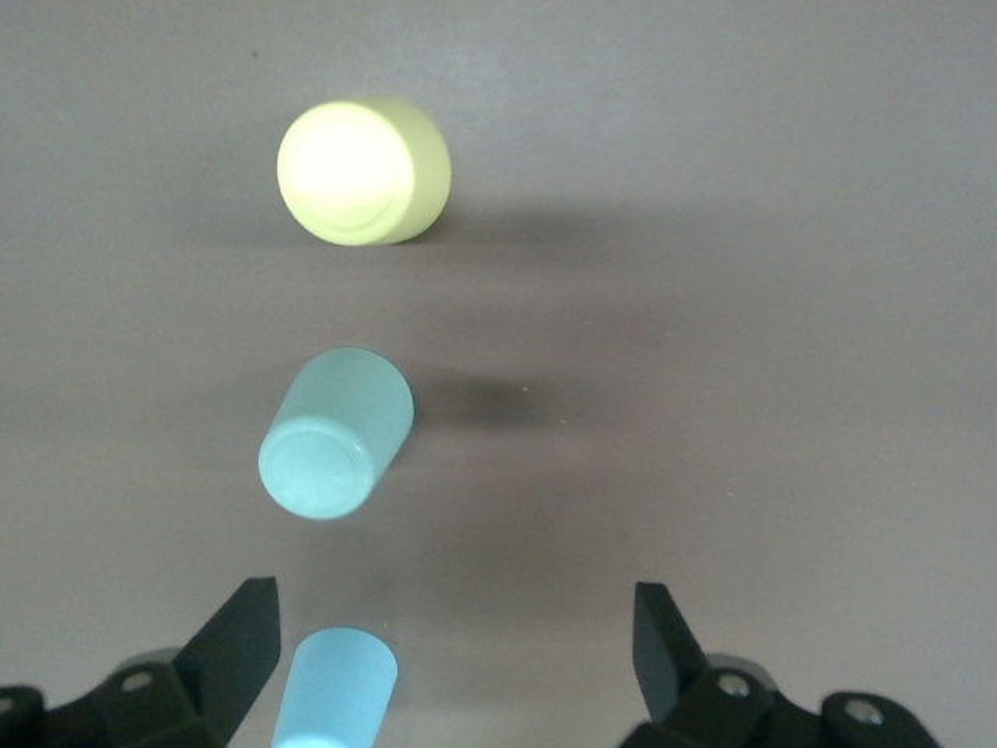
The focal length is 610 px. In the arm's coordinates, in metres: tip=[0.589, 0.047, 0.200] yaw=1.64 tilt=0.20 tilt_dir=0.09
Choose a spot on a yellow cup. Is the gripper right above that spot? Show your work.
Yellow cup: pixel (362, 164)
Where the gripper would land: (478, 367)
Gap right in the picture ≈ -0.042 m
Gap up in the picture ≈ 0.113 m
Picture right, in the arm's axes = (cos(yaw), sin(yaw)) = (cos(1.64), sin(1.64)) = (-0.069, 0.998)
Picture up, in the arm's axes = (-sin(yaw), cos(yaw)) = (-0.998, -0.069)
Move = gap right × picture right + gap up × picture up = -0.042 × (-0.069, 0.998) + 0.113 × (-0.998, -0.069) = (-0.110, -0.050) m
Target = tip + move = (0.589, 0.047) + (-0.110, -0.050) = (0.479, -0.003) m
Length of the move = √((-0.110)² + (-0.050)²) = 0.121 m
Lined up (within 0.02 m)? 0.121 ≥ 0.02, so no
